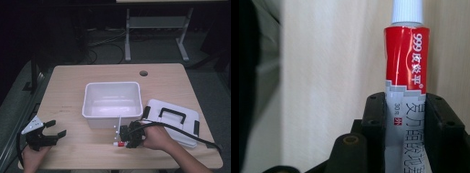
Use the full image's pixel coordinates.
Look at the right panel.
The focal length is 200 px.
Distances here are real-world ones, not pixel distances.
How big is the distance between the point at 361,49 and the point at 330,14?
3.2 centimetres

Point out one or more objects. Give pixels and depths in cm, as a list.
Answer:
- red-and-white ointment tube (405, 66): 8.8 cm

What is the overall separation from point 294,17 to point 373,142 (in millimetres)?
109

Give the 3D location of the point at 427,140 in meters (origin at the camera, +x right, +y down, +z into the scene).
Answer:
(0.033, 0.025, 0.085)

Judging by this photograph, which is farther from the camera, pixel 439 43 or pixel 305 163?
pixel 305 163

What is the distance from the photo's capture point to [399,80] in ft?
0.291

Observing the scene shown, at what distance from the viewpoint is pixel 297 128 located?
15.0 cm

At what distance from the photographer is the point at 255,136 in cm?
24.9

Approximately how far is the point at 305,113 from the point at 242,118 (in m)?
0.128

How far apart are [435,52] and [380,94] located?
5.4 centimetres

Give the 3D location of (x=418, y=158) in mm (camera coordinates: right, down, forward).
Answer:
(30, 34, 88)

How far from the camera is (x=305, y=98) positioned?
0.147 m

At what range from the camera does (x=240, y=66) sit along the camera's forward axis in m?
0.226

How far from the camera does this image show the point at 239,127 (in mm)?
240

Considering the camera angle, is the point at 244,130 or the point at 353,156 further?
the point at 244,130

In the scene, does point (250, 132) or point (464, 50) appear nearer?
point (464, 50)

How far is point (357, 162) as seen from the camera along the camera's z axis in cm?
6.0

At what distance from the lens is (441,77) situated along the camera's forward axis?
0.131 meters
